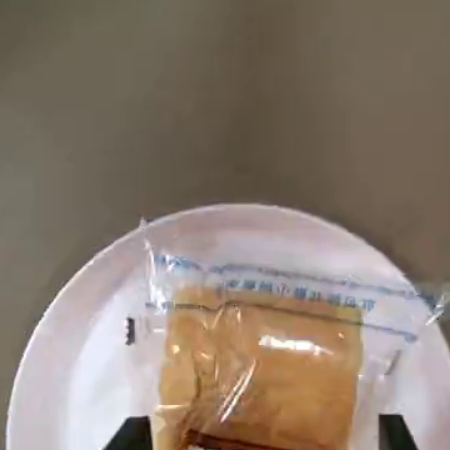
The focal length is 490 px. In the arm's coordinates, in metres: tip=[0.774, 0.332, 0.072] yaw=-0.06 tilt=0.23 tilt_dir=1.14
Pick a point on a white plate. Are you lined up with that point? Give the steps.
White plate: at (81, 380)
Spot straight below the gripper: (266, 404)
Gap right in the image ≈ -0.079 m
Gap up in the image ≈ 0.007 m
Image right, in the arm's axes = (cos(yaw), sin(yaw)) = (cos(-0.06), sin(-0.06)) = (0.998, -0.060)
Image up, in the arm's axes = (-sin(yaw), cos(yaw)) = (0.060, 0.998)
Move = gap right × image right + gap up × image up = -0.079 × (0.998, -0.060) + 0.007 × (0.060, 0.998) = (-0.078, 0.012) m
New position = tip + move = (0.774, 0.332) + (-0.078, 0.012) = (0.696, 0.344) m
Distance to move = √((-0.078)² + 0.012²) = 0.079 m
Lined up (within 0.02 m)? 0.079 ≥ 0.02, so no
